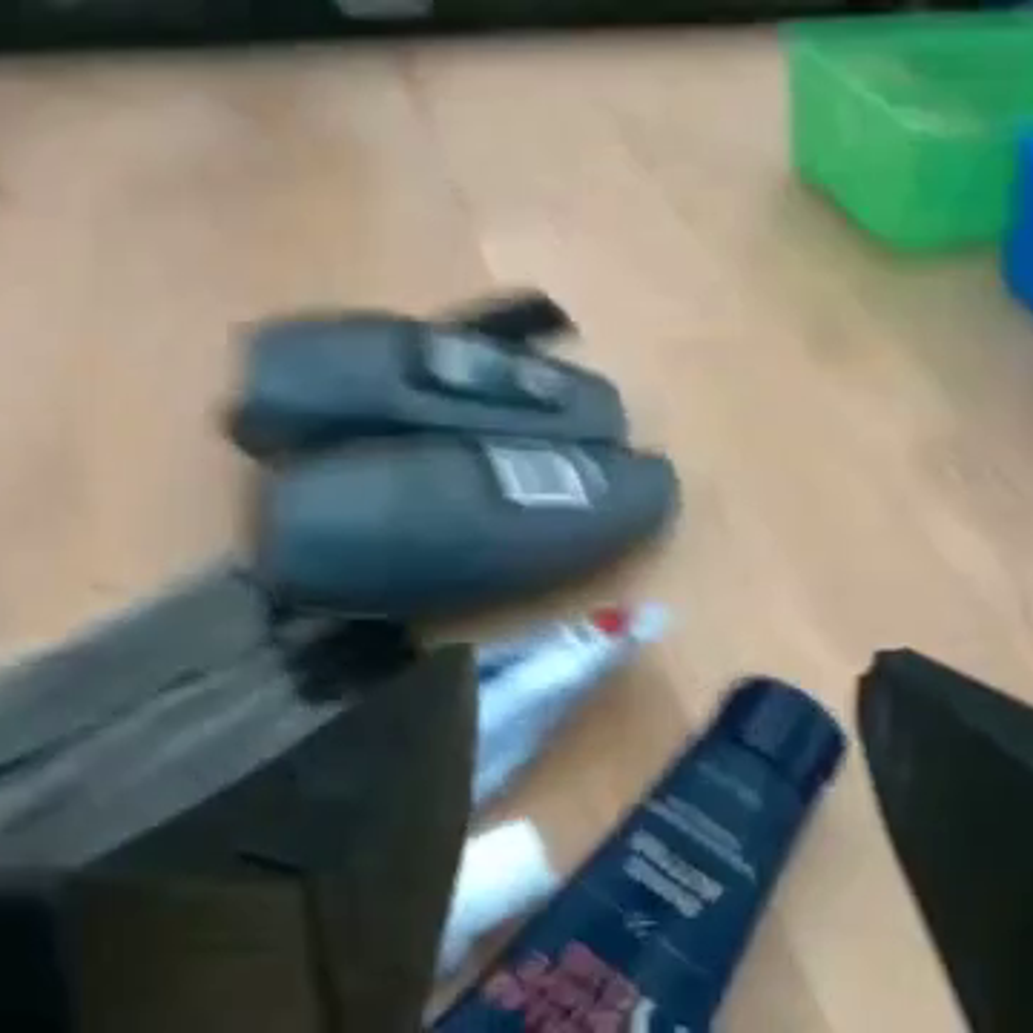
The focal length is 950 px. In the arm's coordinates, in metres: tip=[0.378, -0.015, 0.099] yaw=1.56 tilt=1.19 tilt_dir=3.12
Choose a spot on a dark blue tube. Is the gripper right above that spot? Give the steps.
Dark blue tube: at (655, 845)
Spot straight below the gripper: (613, 984)
Error right in the image ≈ 0.009 m
Error up in the image ≈ 0.026 m
Image right, in the arm's axes = (cos(yaw), sin(yaw)) = (cos(1.56), sin(1.56)) = (0.011, 1.000)
Image up, in the arm's axes = (-sin(yaw), cos(yaw)) = (-1.000, 0.011)
Move = error right · image right + error up · image up = 0.009 · (0.011, 1.000) + 0.026 · (-1.000, 0.011) = (-0.026, 0.009) m
Target = tip + move = (0.378, -0.015) + (-0.026, 0.009) = (0.352, -0.006) m
Distance to move = √((-0.026)² + 0.009²) = 0.028 m
Lined up (within 0.02 m)? 0.028 ≥ 0.02, so no
